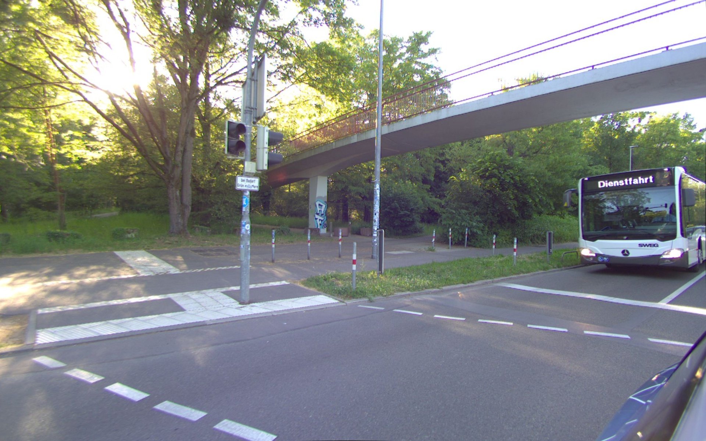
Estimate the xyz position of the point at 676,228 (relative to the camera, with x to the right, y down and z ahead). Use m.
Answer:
(8.67, 0.32, 9.65)

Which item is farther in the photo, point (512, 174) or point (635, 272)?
point (512, 174)

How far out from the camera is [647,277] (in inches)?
379

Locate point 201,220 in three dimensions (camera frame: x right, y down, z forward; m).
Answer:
(-8.24, 0.22, 20.55)

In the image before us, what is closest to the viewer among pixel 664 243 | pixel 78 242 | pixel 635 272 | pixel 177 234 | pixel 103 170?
pixel 664 243

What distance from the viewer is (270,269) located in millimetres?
9452

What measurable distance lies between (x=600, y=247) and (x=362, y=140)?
1154cm

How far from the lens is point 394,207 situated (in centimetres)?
2308

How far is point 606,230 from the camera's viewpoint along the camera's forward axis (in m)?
10.8

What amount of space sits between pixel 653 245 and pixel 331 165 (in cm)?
1655

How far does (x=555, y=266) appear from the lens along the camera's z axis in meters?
11.7

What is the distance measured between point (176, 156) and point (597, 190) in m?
15.4

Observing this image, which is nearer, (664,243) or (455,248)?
(664,243)

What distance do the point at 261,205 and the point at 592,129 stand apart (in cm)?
5082

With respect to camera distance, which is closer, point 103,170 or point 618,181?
point 618,181

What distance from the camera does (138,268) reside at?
29.8 ft

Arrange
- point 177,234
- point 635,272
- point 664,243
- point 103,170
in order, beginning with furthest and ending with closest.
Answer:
point 103,170 > point 177,234 > point 635,272 > point 664,243

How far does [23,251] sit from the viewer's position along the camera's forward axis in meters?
11.2

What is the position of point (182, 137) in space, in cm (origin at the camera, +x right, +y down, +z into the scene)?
(-676, -310, 1488)

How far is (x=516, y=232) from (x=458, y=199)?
4.13m

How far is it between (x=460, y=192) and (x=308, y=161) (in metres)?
9.82

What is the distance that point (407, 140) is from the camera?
59.6ft

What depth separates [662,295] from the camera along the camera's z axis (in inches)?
286
